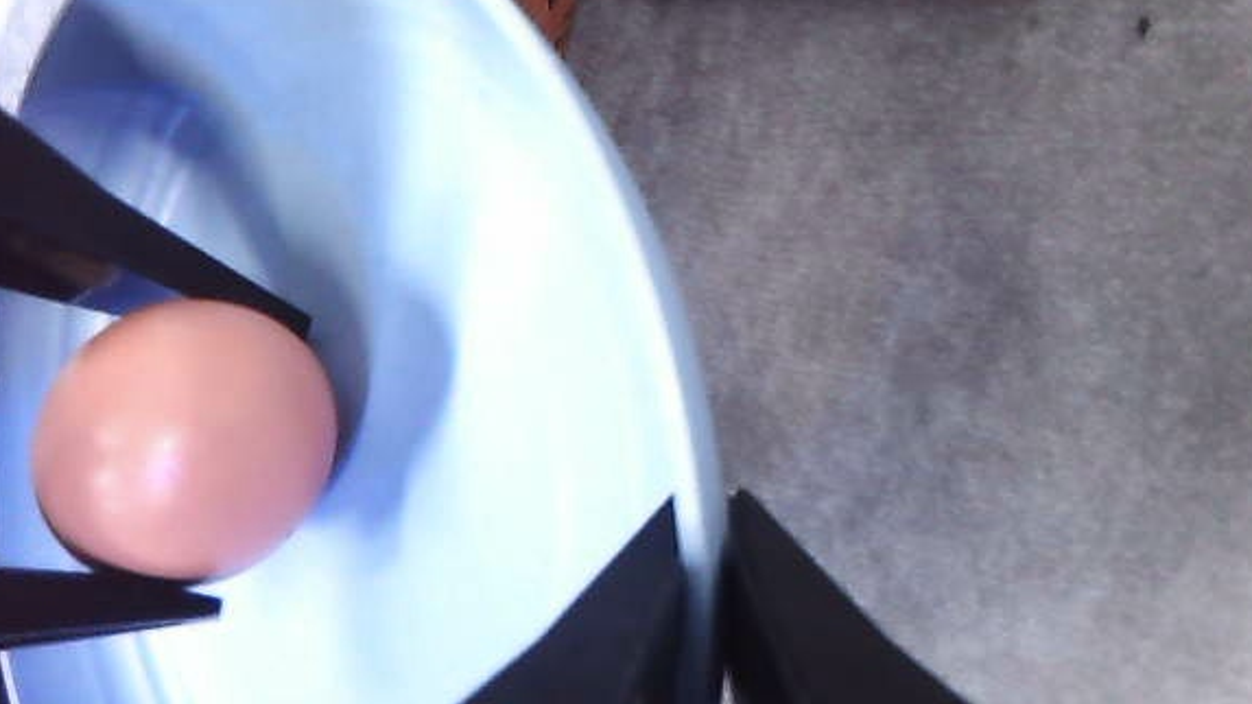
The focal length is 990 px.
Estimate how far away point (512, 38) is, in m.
0.109
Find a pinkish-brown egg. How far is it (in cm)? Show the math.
Location: (186, 427)
Edges: (155, 576), (216, 303)
Apparent size = √((216 - 155)² + (576 - 303)²) = 280 px
True size ≈ 4.3 cm
Depth = focal length · true size / apparent size = 990 · 4.3 / 280 = 15.2 cm
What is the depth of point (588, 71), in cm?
31.0
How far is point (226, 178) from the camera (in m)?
0.191
